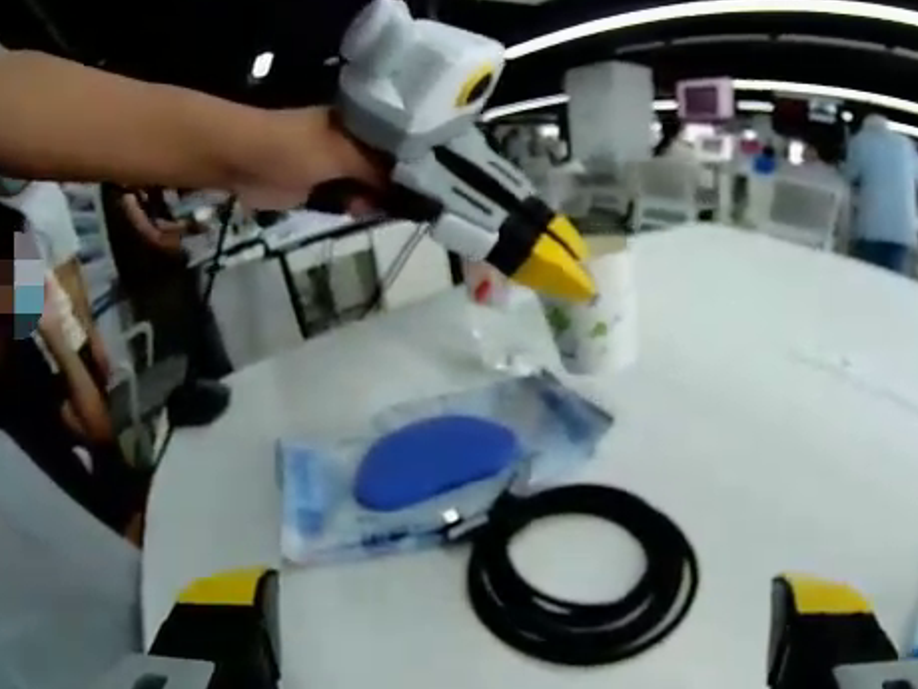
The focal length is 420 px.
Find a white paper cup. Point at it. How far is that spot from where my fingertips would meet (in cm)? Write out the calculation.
Where the fingertips would meet: at (551, 565), depth ≈ 12.8 cm
White paper cup: at (593, 334), depth ≈ 26.4 cm
Forward = object depth - fingertip depth = 26.4 - 12.8 = 13.6 cm
Right of the fingertips ≈ 3.7 cm
Down from the fingertips ≈ -9.2 cm
Total distance = √(forward² + right² + down²) = √(13.6² + 3.7² + (-9.2)²) = 16.8 cm
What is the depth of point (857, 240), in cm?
171.7
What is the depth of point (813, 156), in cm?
211.4
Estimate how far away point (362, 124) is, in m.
0.172
